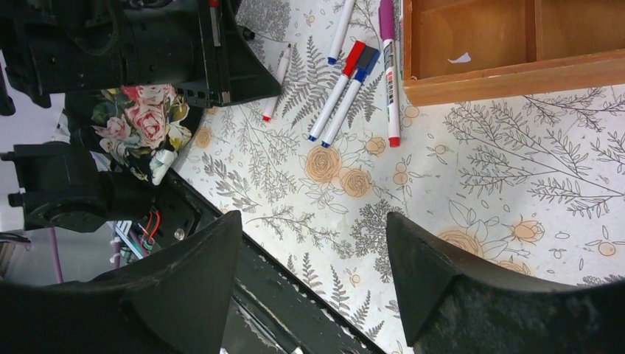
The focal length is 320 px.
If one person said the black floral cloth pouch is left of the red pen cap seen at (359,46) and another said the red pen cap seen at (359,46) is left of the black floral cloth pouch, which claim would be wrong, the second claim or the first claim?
The second claim
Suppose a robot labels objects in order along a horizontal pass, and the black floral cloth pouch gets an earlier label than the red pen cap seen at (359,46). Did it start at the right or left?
Left
